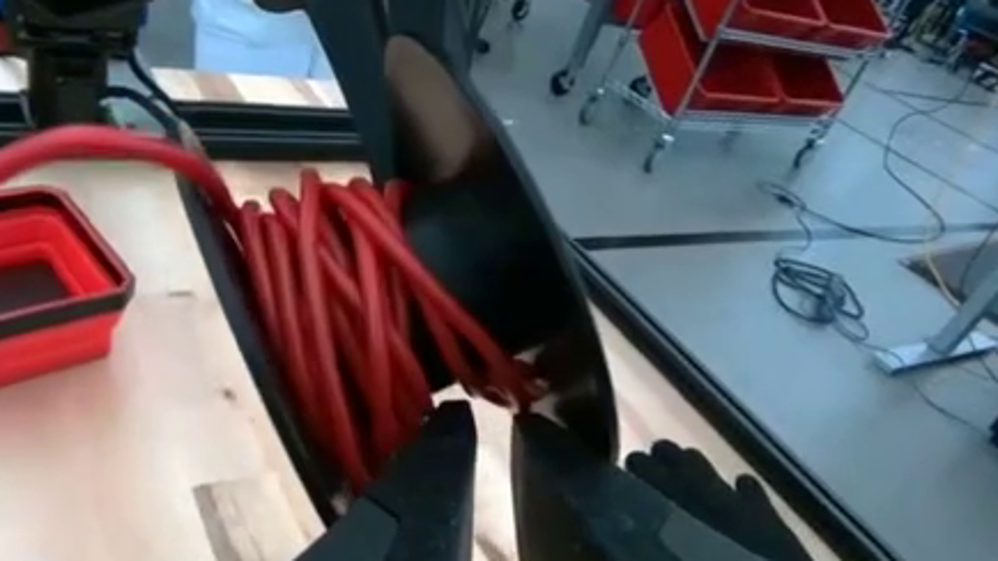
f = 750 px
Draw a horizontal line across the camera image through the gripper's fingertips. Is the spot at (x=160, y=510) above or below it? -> The spot at (x=160, y=510) appears below the gripper's fingertips in the camera image.
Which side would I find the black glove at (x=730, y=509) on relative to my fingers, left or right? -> The answer is right.
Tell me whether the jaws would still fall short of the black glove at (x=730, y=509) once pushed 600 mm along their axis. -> No
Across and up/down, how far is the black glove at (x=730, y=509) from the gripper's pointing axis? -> It's 171 mm right and 211 mm down in the gripper's frame.
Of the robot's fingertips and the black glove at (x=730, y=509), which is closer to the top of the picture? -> The robot's fingertips are closer to the top edge than the black glove at (x=730, y=509).
